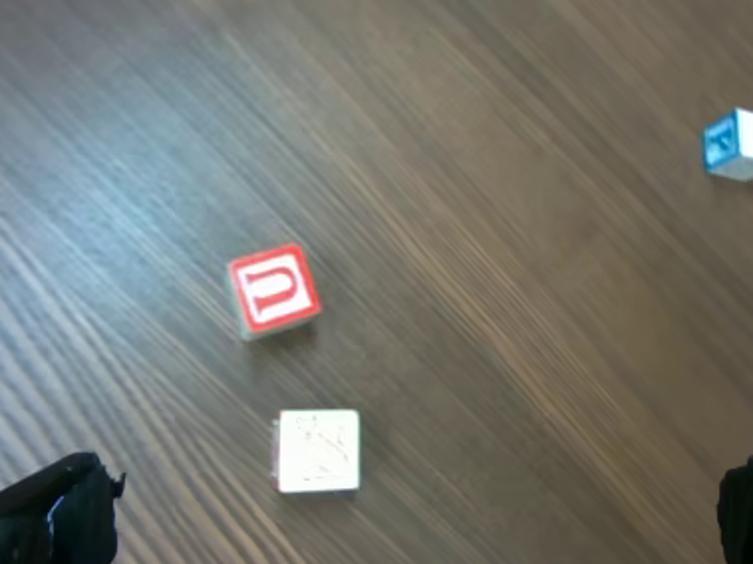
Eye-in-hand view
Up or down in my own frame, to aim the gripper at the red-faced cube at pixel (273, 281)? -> It's down.
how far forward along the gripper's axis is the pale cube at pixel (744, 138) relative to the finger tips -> Roughly 290 mm.
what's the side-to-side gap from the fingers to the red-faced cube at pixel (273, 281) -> Around 63 mm to the left.
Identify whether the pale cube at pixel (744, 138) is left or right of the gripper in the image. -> Right, I think.
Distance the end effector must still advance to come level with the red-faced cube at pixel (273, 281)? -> Around 158 mm forward.
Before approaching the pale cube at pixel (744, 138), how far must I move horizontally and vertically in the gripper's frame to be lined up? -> Move the gripper 179 mm to the right and 27 mm down.
